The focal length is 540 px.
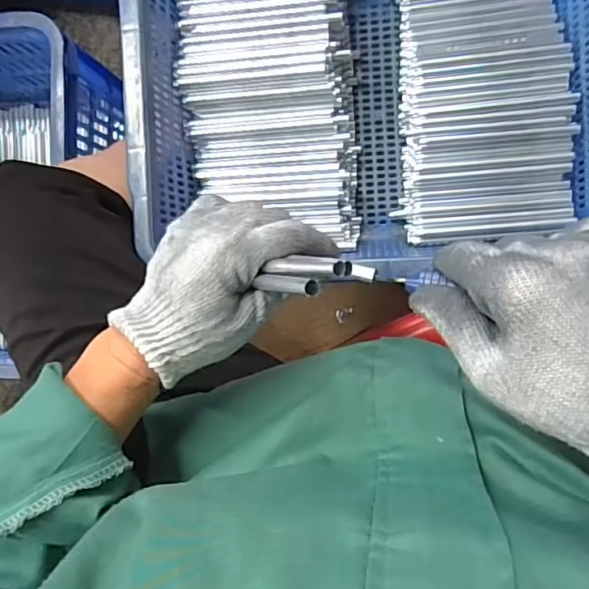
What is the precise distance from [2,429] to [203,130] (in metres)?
0.347

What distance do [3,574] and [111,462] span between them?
0.241 feet

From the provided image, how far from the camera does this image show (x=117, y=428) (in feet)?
1.019

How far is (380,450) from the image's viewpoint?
12.63 inches

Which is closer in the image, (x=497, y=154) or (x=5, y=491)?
(x=5, y=491)

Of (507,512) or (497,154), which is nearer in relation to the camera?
(507,512)

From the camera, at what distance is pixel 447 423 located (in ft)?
1.036

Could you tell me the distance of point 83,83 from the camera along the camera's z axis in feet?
2.237

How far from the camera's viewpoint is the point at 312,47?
1.681ft

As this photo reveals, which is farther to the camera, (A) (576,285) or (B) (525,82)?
(B) (525,82)

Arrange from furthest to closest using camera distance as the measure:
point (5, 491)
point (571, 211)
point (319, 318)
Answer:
point (319, 318), point (571, 211), point (5, 491)

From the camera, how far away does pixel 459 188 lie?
0.522 meters

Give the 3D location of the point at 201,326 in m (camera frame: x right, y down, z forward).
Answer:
(-0.052, 0.018, 0.306)

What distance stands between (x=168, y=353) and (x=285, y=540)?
130 millimetres

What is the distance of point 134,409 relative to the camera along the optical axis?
31.5 cm

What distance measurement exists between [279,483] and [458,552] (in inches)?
3.54

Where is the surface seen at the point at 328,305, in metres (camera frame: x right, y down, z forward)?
(0.052, 0.017, 0.828)

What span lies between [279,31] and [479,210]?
10.10 inches

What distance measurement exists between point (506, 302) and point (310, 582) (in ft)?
0.450

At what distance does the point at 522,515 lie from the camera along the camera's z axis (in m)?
0.253

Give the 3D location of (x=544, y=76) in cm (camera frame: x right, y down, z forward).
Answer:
(23.9, -20.7, 51.3)

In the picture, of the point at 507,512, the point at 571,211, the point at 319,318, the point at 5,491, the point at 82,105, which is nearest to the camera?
the point at 507,512

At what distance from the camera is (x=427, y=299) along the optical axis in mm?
276
